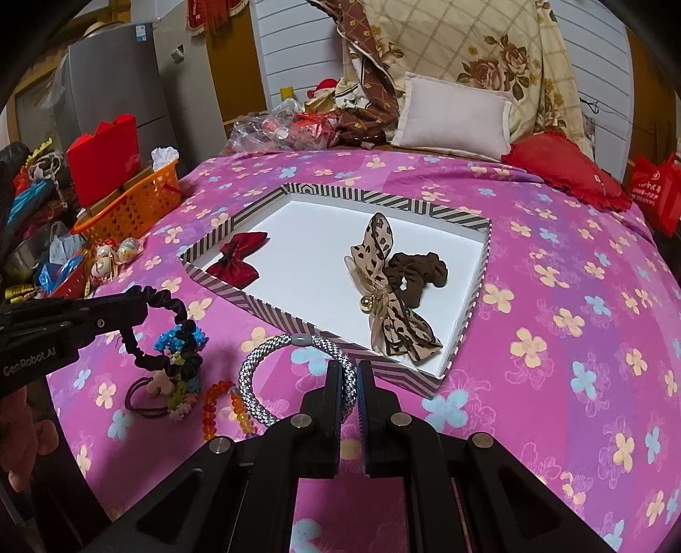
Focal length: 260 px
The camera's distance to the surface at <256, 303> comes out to 0.221m.
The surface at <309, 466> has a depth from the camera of 0.062m.
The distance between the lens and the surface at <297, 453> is 0.065m.
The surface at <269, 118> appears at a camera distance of 0.838m.
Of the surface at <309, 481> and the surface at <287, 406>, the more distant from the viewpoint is the surface at <287, 406>.
